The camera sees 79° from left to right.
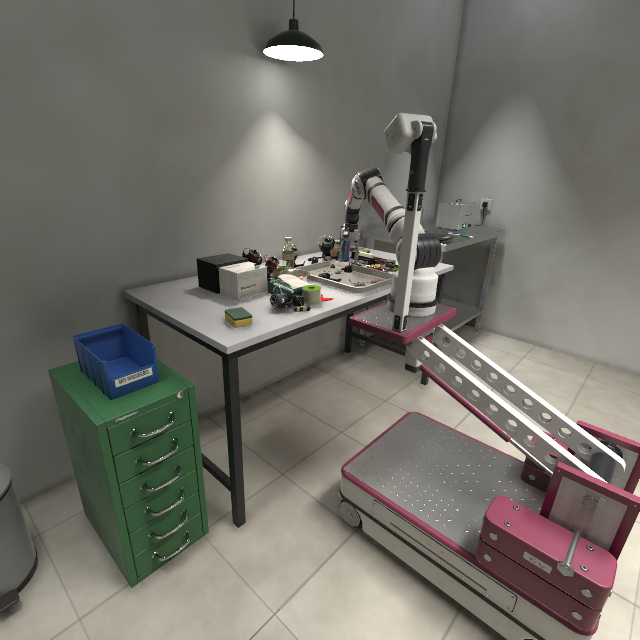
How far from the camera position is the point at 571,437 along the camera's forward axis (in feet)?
3.76

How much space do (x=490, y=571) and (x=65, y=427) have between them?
136.5 cm

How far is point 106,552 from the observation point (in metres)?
1.33

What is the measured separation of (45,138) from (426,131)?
1.18 m

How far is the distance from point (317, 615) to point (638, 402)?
227.2 cm

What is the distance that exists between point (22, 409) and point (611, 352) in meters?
3.37

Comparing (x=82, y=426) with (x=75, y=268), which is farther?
(x=75, y=268)

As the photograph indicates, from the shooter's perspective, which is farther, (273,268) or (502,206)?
(502,206)

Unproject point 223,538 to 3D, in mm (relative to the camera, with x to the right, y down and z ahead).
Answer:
(-346, 783, 1393)

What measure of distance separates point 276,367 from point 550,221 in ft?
7.14

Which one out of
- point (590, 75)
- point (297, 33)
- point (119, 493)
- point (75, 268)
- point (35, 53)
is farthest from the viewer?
point (590, 75)

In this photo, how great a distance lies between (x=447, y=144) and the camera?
310.4 cm

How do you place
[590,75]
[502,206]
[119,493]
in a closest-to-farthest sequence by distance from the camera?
[119,493], [590,75], [502,206]

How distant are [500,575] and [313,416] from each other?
1.17 meters

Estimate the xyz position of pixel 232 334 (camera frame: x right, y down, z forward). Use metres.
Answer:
(-0.269, 0.045, 1.197)

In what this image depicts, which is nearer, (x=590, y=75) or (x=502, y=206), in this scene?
(x=590, y=75)

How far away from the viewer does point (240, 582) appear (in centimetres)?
125.0

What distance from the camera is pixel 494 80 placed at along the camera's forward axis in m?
2.77

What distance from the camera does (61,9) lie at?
3.897 ft

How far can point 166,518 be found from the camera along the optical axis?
1246 millimetres

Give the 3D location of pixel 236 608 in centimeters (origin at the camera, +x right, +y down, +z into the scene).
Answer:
(-25.3, 87.3, 117.7)

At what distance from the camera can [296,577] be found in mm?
1271

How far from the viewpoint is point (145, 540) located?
3.963 feet
